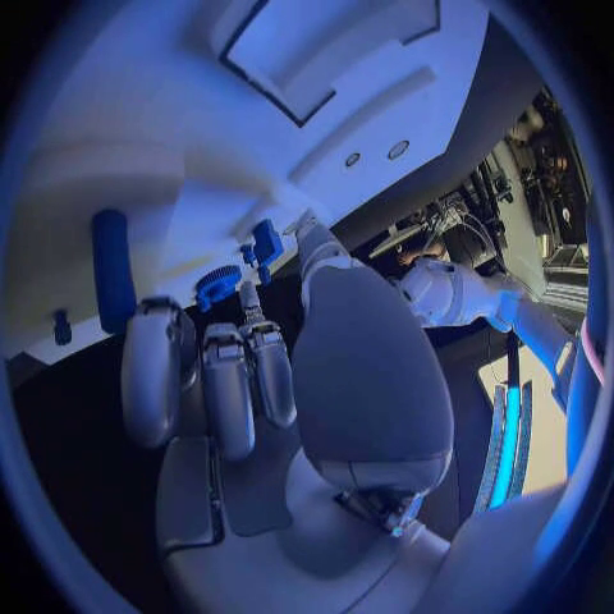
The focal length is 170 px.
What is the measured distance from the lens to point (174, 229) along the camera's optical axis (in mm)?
84

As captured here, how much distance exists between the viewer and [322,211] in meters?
0.182

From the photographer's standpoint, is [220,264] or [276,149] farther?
[220,264]

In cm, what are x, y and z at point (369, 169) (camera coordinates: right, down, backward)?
(6.2, -10.2, -13.4)

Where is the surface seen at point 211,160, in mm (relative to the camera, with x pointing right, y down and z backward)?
(-41, -53, -62)

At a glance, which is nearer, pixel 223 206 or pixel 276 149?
pixel 276 149

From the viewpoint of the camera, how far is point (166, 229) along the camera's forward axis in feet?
0.257

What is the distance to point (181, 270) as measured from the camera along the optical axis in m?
0.136

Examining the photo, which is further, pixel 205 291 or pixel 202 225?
pixel 205 291

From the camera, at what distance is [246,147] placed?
0.217ft

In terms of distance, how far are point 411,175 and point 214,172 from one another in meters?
0.253

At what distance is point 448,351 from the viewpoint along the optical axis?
220.4 centimetres

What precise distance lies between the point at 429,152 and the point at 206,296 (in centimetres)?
30.9

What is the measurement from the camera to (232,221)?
0.121 metres

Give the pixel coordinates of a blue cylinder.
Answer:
(114, 267)

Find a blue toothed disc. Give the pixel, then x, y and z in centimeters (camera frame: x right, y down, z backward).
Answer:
(219,285), at (-10.5, -2.1, -20.4)

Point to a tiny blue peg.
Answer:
(62,328)

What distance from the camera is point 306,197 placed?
0.454 ft

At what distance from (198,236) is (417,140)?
0.195 meters

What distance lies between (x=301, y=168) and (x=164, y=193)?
0.277 feet
